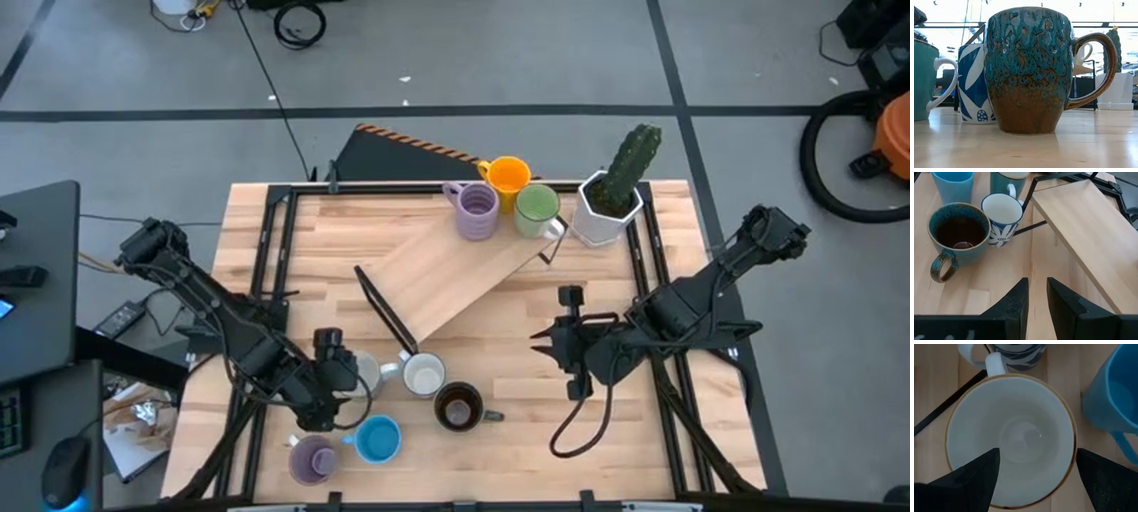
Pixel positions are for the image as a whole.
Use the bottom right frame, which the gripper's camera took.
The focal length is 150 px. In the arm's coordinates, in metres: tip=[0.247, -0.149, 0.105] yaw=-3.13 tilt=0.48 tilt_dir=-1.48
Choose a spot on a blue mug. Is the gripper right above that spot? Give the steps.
Blue mug: at (1132, 391)
Spot straight below the gripper: (1037, 453)
Error right in the picture ≈ 0.128 m
Error up in the picture ≈ 0.083 m
Picture right, in the arm's axes = (cos(yaw), sin(yaw)) = (cos(-3.13), sin(-3.13)) = (-1.000, -0.012)
Picture up, in the arm's axes = (-sin(yaw), cos(yaw)) = (0.012, -1.000)
Move = error right * picture right + error up * picture up = 0.128 * (-1.000, -0.012) + 0.083 * (0.012, -1.000) = (-0.127, -0.085) m
Goal = tip + move = (0.247, -0.149) + (-0.127, -0.085) = (0.120, -0.234) m
Length of the move = sqrt((-0.127)^2 + (-0.085)^2) = 0.153 m
Lined up (within 0.02 m)? 0.153 >= 0.02, so no
